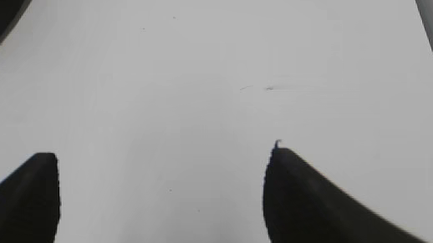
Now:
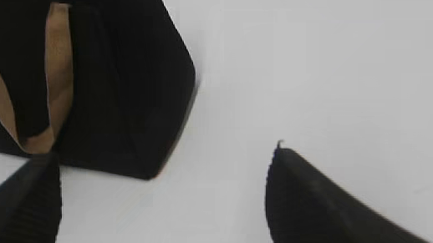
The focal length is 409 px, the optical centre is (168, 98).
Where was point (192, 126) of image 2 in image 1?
[29, 18]
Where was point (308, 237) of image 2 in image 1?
on the gripper
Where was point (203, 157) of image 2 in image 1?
[37, 51]
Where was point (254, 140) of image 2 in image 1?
[95, 39]
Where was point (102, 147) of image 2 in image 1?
out of view
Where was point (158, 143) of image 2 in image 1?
out of view
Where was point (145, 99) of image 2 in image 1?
out of view
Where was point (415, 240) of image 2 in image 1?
on the gripper
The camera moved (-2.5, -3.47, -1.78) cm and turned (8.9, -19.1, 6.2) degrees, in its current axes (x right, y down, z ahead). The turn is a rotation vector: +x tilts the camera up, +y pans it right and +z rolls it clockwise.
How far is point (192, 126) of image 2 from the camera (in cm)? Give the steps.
Same point in image 1: (29, 18)
Lens distortion: small
With the camera's turn undone = (29, 18) rotated by (-8.9, 19.1, -6.2) degrees = (167, 93)
Parallax in y = 93 - 126 = -33 px
Pixels from centre = 93 - 98 = -5 px
Depth = (focal length × move down - pixels from centre × move ahead) / parallax = (409 × (-3.47) - (-5) × (-1.78)) / (-33) = (-1419.23 - 8.9) / (-33) = -1428.13 / (-33) = 43.3 cm
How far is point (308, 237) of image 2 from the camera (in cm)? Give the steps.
Same point in image 1: it moves with the camera, so can't triangulate
Depth ≈ 9.2 cm
